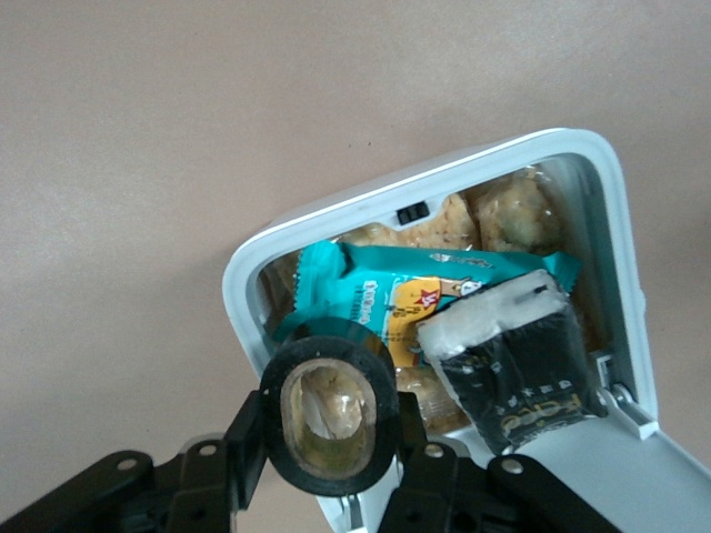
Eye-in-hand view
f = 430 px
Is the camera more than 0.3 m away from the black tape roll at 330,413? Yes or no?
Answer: no
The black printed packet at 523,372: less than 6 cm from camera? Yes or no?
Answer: no
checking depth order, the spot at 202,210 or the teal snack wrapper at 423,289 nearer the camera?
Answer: teal snack wrapper at 423,289
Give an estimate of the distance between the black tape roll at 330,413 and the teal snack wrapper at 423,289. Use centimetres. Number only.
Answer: 5.5
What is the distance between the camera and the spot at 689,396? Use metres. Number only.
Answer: 0.317
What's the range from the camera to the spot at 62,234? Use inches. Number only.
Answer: 10.1
